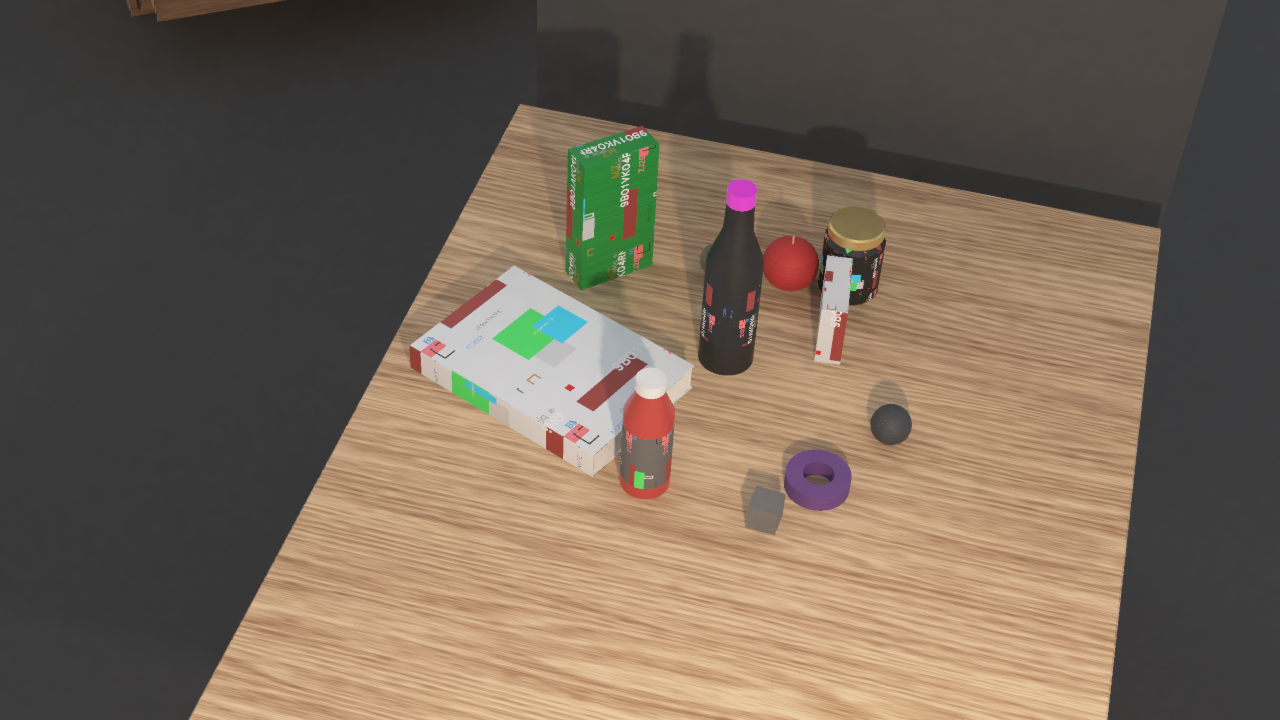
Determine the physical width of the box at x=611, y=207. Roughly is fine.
0.1 m

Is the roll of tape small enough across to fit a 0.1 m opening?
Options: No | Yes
Yes

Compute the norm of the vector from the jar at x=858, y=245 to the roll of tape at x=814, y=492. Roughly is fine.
0.3 m

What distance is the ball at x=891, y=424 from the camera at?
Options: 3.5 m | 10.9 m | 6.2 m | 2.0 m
2.0 m

